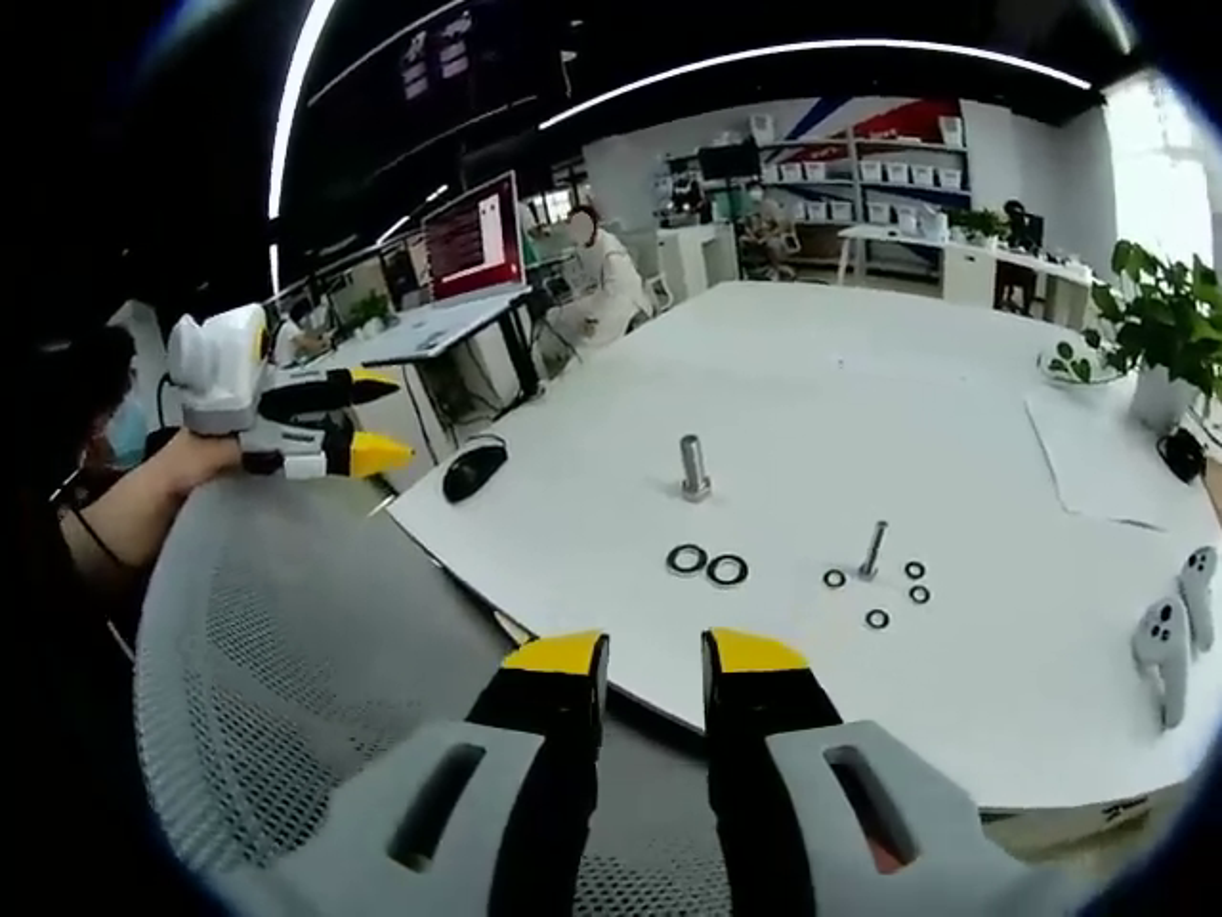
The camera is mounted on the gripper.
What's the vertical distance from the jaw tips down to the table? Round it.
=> The drop is 16 cm.
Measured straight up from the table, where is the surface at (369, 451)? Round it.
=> Its height is 19 cm.
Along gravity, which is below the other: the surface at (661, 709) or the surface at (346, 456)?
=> It's the surface at (661, 709).
